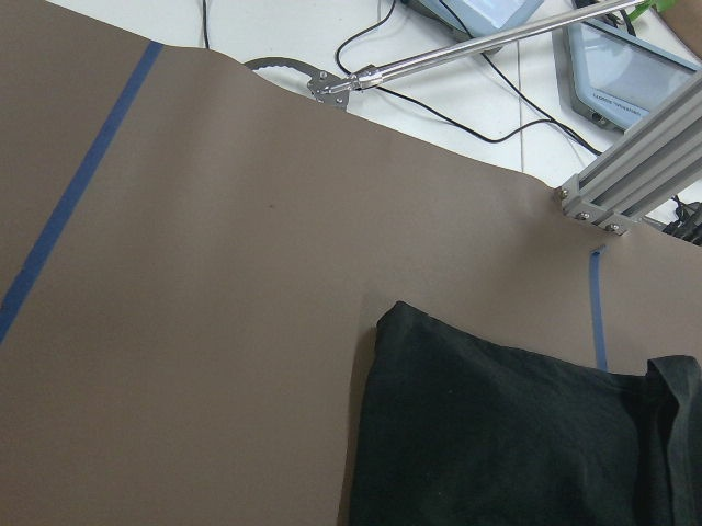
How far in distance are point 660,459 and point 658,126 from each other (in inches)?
9.45

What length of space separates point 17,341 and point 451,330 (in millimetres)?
264

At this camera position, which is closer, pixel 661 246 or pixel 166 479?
pixel 166 479

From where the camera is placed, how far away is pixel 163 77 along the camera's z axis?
0.39 meters

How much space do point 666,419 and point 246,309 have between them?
0.31m

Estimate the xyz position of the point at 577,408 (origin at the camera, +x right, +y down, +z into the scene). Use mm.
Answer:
(161, 102, 363)

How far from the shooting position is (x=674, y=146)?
37.5 centimetres

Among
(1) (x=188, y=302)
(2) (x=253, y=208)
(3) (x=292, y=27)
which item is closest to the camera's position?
(1) (x=188, y=302)

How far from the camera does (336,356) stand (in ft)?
1.08

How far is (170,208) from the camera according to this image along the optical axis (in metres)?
0.34

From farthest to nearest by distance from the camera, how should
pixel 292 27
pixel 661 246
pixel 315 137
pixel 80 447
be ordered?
pixel 292 27 > pixel 661 246 > pixel 315 137 > pixel 80 447

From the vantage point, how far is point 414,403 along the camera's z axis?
1.062ft

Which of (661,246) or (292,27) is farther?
(292,27)

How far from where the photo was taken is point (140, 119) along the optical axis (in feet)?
1.19

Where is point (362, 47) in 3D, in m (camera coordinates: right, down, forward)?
(0.014, -0.277, 0.647)

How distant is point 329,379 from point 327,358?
13 millimetres

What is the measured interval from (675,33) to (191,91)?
96.7 cm

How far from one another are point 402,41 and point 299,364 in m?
0.52

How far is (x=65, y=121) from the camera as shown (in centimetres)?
34.1

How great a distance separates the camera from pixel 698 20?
2.993ft

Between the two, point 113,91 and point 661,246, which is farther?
point 661,246

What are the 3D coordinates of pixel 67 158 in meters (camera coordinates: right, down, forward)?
(-0.184, -0.070, 0.329)

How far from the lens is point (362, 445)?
0.30 meters
